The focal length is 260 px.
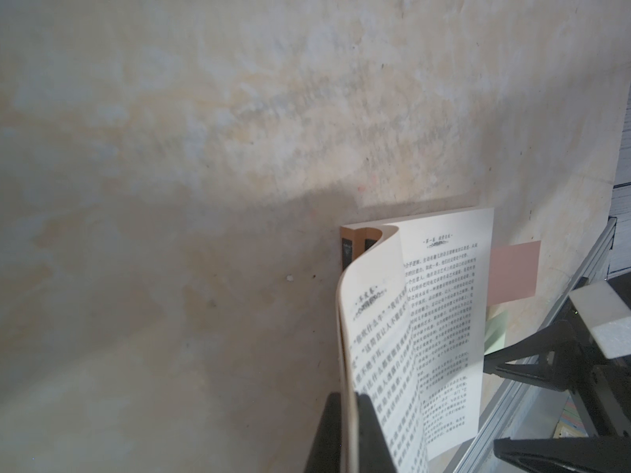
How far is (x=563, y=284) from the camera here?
414mm

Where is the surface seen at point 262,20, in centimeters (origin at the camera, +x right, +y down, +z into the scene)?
(-2.0, -7.8, 10.6)

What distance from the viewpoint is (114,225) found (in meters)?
0.094

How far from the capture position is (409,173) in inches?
6.49

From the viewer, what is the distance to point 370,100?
0.140 m

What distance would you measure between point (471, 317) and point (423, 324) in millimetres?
55

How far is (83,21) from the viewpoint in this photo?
82 mm

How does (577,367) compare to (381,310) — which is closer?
(381,310)

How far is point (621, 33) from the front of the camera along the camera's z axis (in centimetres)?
33.7

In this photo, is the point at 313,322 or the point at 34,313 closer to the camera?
the point at 34,313

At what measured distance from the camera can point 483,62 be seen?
0.607 feet

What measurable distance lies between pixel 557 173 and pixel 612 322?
0.823 ft

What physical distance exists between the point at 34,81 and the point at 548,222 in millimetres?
443

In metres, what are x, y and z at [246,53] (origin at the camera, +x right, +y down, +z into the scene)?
(-0.026, -0.065, 0.105)

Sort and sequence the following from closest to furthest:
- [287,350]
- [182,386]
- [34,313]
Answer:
[34,313] < [182,386] < [287,350]

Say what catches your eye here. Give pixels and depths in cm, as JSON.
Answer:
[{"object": "green sticky note", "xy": [497, 337], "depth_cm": 28.9}, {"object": "pink sticky note", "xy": [514, 270], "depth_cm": 22.5}]

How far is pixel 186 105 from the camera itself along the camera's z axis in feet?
0.323

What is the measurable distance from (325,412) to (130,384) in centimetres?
7.7
